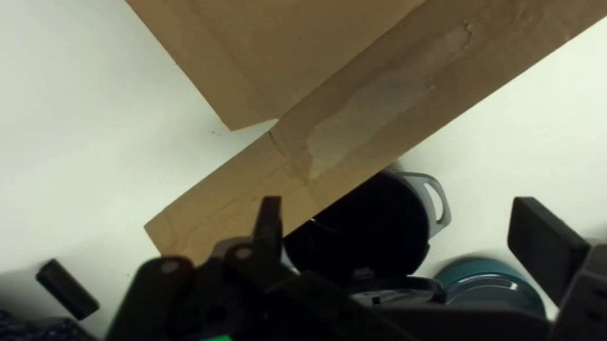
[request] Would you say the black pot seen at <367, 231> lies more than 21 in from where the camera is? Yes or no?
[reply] No
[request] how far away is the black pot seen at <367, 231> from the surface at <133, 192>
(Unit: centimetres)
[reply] About 23.0 cm
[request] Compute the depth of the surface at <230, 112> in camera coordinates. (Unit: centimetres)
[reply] About 26.1 cm
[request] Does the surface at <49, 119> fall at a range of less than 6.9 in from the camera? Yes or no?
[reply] No
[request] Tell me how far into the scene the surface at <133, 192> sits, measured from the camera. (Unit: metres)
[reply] About 0.420 m
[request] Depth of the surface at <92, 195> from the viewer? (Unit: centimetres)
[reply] About 42.3 cm
